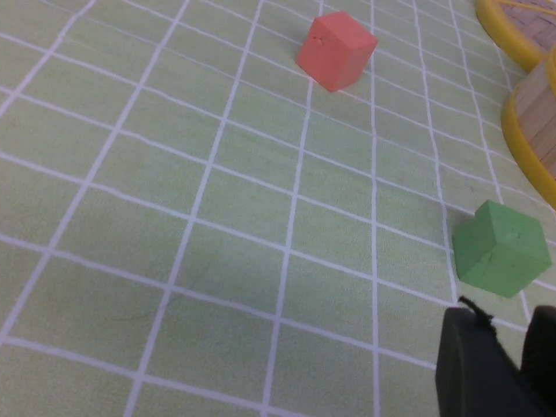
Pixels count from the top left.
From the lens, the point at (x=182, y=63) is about 324 mm away.
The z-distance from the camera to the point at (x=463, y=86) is 455 mm.
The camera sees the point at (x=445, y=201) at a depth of 333 mm.
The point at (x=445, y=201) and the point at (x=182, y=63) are 186 mm apart.
